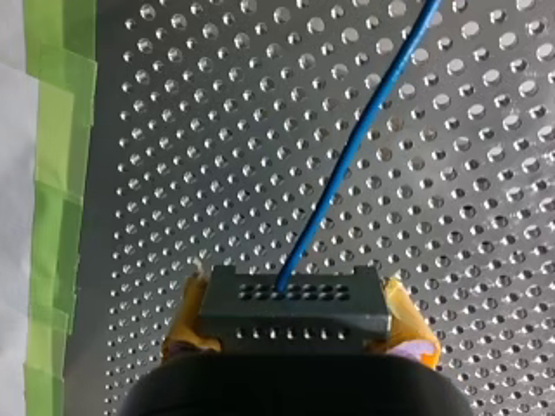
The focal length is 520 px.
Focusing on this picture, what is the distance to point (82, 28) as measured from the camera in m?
0.332

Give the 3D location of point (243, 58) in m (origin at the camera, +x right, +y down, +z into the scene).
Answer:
(-0.020, -0.089, 0.314)

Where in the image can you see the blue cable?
(351, 148)

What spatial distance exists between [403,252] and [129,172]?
199mm

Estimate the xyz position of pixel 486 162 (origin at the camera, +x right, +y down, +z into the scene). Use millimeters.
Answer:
(122, -27, 305)

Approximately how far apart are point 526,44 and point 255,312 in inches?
9.13

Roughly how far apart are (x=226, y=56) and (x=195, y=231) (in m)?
0.130

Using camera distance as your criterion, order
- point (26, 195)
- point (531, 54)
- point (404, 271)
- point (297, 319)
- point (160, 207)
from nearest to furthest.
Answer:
point (297, 319)
point (531, 54)
point (404, 271)
point (160, 207)
point (26, 195)

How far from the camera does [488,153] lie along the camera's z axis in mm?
303

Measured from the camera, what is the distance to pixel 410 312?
12.4 cm

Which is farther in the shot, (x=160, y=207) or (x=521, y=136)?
(x=160, y=207)

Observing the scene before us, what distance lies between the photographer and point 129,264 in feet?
1.366

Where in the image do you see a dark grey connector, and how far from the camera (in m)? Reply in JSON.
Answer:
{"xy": [293, 300], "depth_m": 0.120}

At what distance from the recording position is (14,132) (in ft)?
1.266

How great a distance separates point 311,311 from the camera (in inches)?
4.57

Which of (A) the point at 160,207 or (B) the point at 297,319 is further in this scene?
(A) the point at 160,207

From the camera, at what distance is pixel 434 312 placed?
0.364 meters

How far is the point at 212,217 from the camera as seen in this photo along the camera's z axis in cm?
37.4

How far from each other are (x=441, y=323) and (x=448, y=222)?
8.1cm
